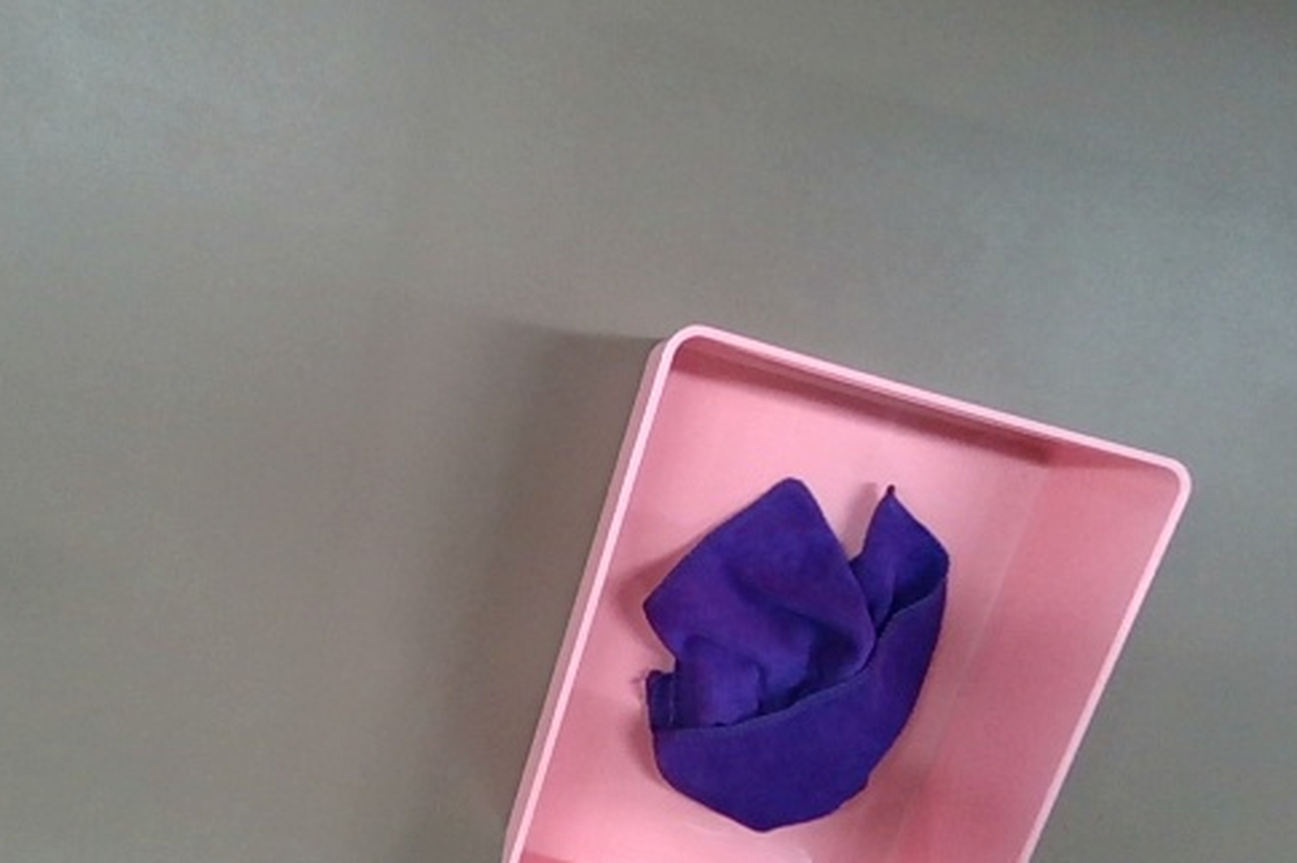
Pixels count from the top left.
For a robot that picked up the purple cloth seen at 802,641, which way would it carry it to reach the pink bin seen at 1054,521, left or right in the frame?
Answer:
right
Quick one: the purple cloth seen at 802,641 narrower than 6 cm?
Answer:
No.
